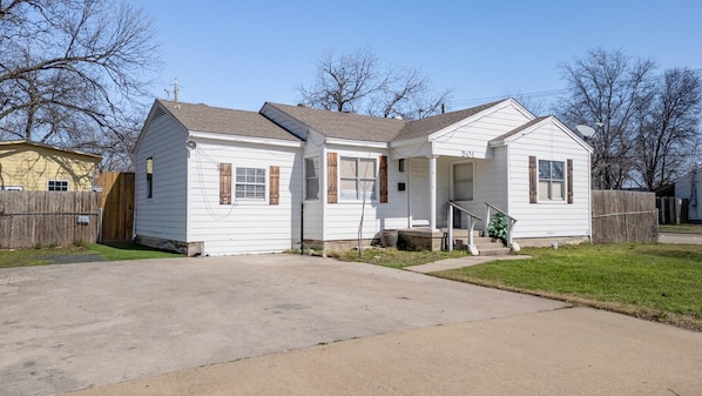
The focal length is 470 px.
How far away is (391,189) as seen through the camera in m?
14.6

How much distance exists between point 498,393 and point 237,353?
94.0 inches

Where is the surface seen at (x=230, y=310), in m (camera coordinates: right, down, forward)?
(-1.61, 1.50, 6.35)

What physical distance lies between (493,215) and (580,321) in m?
8.71

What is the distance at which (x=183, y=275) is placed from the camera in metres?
9.33

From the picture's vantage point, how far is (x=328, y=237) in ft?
43.8

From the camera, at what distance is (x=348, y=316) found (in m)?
6.07

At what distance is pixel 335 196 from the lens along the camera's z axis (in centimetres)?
1344

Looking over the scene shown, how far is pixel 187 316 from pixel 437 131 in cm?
946

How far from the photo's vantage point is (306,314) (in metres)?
6.16

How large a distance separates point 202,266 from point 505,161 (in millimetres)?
9177

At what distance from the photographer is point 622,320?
611 centimetres

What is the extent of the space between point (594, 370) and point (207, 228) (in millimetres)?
10486

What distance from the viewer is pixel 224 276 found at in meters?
9.22

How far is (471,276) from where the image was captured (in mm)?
9368

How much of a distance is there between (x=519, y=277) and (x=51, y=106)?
881 inches

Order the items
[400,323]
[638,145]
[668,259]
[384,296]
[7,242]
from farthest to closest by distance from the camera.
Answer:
[638,145] → [7,242] → [668,259] → [384,296] → [400,323]

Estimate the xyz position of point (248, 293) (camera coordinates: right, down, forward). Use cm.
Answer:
(-163, 151, 757)

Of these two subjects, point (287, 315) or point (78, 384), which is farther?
point (287, 315)

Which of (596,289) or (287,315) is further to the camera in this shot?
(596,289)

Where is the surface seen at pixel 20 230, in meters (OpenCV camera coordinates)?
(-10.10, 1.00, 14.57)

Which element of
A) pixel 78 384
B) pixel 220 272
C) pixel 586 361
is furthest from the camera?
pixel 220 272

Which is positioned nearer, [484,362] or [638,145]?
[484,362]
